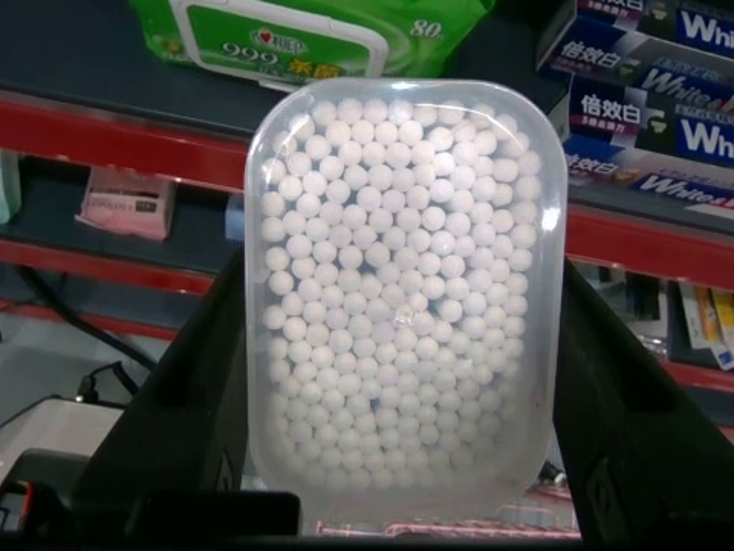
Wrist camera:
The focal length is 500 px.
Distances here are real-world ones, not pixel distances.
(1) The point at 211,25 to the point at 474,215, how far?
Solution: 23.4cm
(2) How far is the point at 211,25 from me, looking through this camera?
Solution: 27.2cm
(3) How far does the camera sit from the point at 474,215?
Solution: 10.4cm
(4) Please tell me whether the point at 326,245 or the point at 66,241 is farther from the camera.
Solution: The point at 66,241
(5) So which is further, the point at 78,368 or the point at 272,48?
Solution: The point at 78,368
(6) depth of the point at 664,294
Solution: 77.7cm
